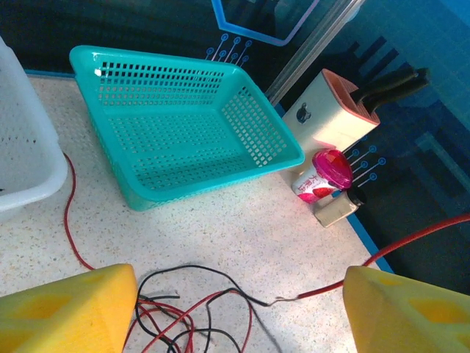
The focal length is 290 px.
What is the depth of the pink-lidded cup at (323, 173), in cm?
60.3
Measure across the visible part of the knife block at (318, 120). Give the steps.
Physical size ≈ 14.8 cm
Opposite edges: (300, 95), (340, 150)
Apparent size = √((340 - 300)² + (150 - 95)²) = 68 px
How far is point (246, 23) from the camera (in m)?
0.61
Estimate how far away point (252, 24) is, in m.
0.62
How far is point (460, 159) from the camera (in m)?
0.57
